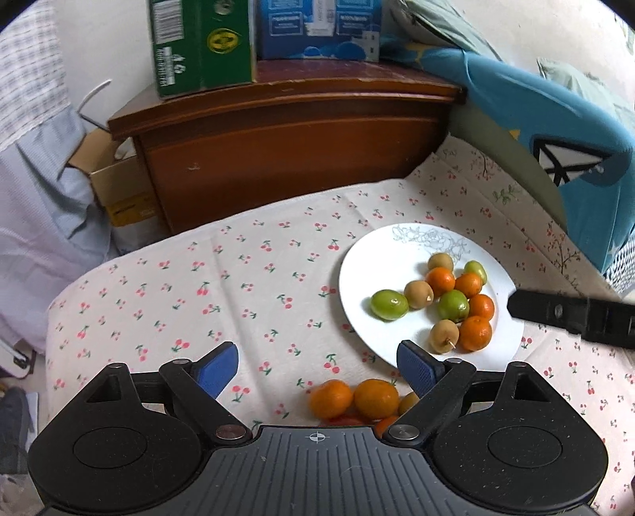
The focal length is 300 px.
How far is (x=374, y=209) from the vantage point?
38.8 centimetres

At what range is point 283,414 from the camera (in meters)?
0.21

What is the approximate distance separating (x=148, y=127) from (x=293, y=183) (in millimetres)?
218

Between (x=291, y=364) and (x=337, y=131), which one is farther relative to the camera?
(x=337, y=131)

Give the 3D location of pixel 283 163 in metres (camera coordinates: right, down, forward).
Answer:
(-0.047, -0.150, 0.383)

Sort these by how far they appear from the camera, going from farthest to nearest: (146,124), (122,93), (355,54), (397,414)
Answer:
1. (122,93)
2. (355,54)
3. (146,124)
4. (397,414)

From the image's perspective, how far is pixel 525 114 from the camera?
0.854 ft

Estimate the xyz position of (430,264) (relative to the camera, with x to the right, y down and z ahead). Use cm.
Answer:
(11.8, -0.9, 29.8)

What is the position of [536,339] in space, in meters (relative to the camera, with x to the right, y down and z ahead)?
(0.234, 0.070, 0.249)

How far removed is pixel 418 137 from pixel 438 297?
0.27 m

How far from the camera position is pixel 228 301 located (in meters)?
0.28

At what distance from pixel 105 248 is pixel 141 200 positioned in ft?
0.43

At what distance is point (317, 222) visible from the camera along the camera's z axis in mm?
366

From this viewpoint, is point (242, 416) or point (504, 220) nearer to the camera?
point (242, 416)

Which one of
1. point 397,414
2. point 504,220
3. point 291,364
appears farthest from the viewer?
point 504,220

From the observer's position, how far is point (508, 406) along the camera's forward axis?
2.41 inches

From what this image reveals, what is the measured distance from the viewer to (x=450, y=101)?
1.157ft

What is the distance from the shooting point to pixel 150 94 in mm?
317

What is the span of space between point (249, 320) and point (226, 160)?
215 millimetres

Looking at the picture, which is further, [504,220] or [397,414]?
[504,220]

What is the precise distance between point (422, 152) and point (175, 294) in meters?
0.41

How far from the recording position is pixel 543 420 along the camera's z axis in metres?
0.05

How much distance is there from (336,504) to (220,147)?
0.38 meters
